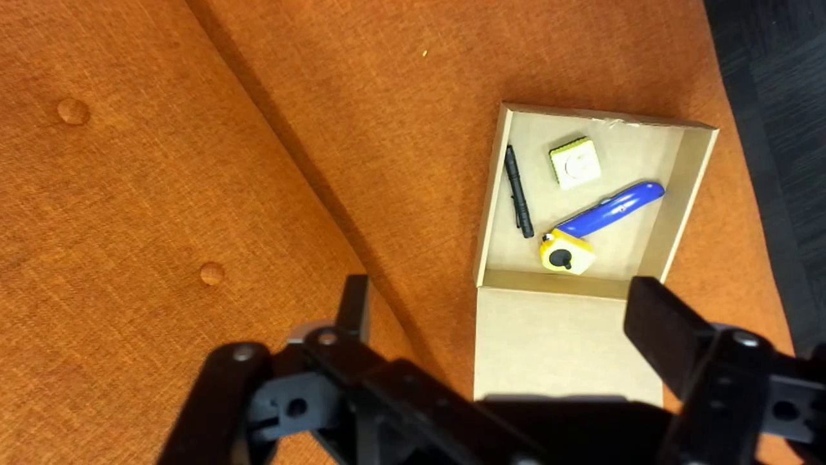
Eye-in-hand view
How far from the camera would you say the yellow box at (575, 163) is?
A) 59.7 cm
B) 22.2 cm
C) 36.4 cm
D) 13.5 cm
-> A
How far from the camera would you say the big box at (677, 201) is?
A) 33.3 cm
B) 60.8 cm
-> B
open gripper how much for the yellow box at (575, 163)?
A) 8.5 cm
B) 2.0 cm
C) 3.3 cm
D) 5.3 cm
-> D
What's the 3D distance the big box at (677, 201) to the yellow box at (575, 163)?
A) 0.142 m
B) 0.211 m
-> A
